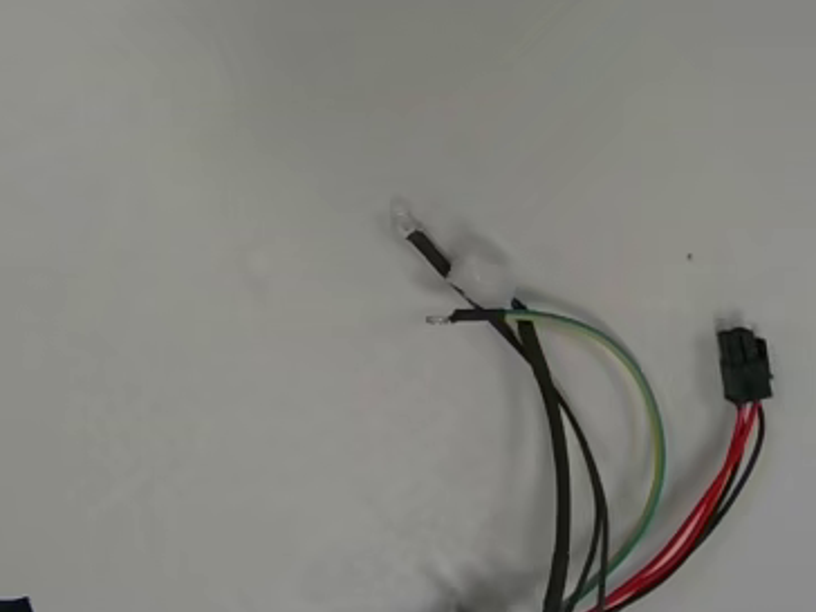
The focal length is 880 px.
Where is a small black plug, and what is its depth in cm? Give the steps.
Pixel: (743, 366)
Edge pixels: (741, 327), (748, 403)
Size in pixels = √((748 - 741)² + (403 - 327)²) = 76 px
Physical size ≈ 2.7 cm
Distance from the camera = focal length × physical size / size in pixels = 880 × 2.7 / 76 = 31.3 cm
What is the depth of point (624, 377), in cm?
31.7
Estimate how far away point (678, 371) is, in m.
0.318
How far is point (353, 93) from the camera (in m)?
0.309
